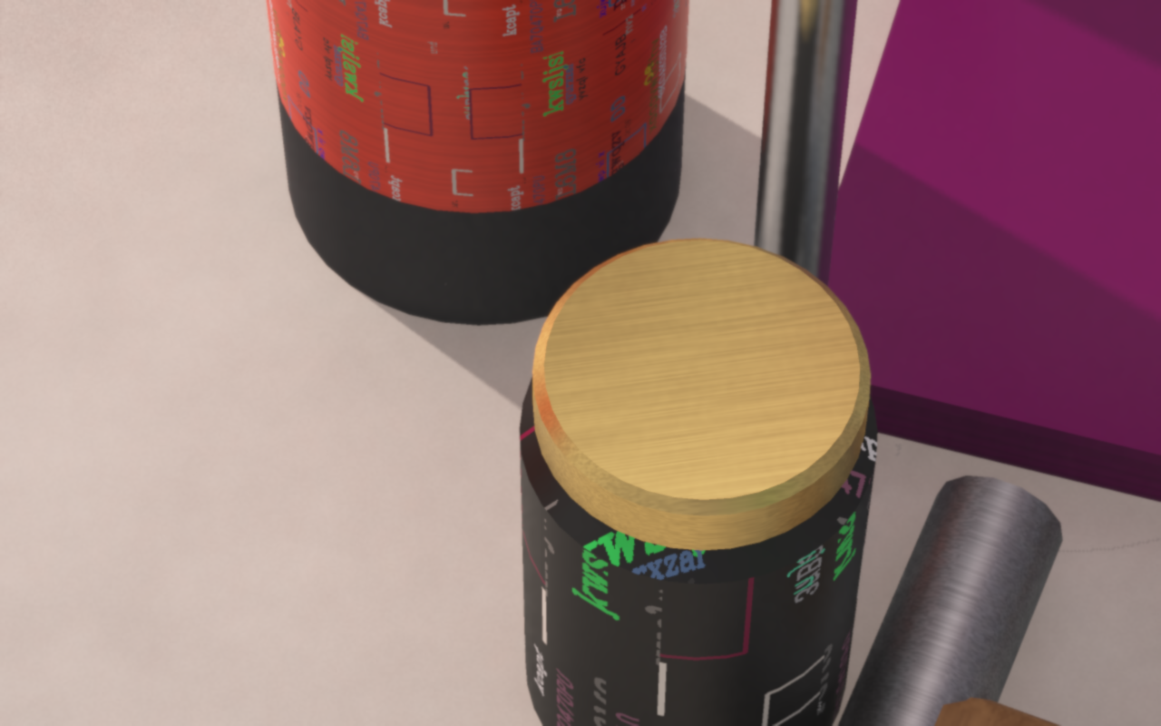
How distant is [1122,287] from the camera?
70.5cm

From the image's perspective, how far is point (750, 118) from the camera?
0.752 metres

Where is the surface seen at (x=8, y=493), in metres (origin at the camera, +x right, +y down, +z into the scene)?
(-0.119, 0.027, 0.695)

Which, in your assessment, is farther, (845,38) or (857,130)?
(857,130)

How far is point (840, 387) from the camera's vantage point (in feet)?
1.897

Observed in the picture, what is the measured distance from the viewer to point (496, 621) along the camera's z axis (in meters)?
0.677

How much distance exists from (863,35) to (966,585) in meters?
0.166

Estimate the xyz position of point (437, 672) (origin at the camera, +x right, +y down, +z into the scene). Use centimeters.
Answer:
(-2.9, 6.2, 67.0)

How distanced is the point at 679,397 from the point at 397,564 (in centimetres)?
12.6

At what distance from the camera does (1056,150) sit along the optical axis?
0.726 meters

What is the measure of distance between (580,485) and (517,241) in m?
0.131

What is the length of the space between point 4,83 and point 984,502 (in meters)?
0.249

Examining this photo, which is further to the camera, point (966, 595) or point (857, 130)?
point (857, 130)

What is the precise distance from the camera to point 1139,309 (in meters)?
0.701

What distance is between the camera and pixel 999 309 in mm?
701

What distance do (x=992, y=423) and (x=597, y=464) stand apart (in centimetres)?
14.5

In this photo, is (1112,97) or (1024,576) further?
(1112,97)

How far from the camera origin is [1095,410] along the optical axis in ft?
2.253

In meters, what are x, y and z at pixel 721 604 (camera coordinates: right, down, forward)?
(0.025, 0.042, 0.585)

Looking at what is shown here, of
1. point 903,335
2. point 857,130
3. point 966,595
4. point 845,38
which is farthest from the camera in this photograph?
point 857,130

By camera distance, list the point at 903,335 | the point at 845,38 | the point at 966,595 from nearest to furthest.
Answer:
the point at 845,38 < the point at 966,595 < the point at 903,335

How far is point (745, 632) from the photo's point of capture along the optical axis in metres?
0.594

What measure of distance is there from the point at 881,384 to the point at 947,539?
0.147 feet
